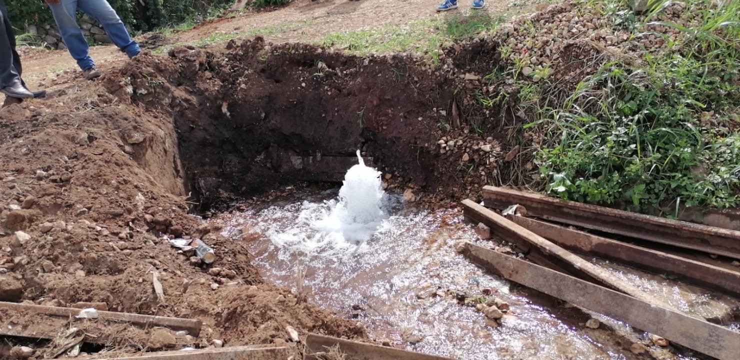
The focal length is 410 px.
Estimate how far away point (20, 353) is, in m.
2.125
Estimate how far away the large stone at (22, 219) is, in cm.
294.9
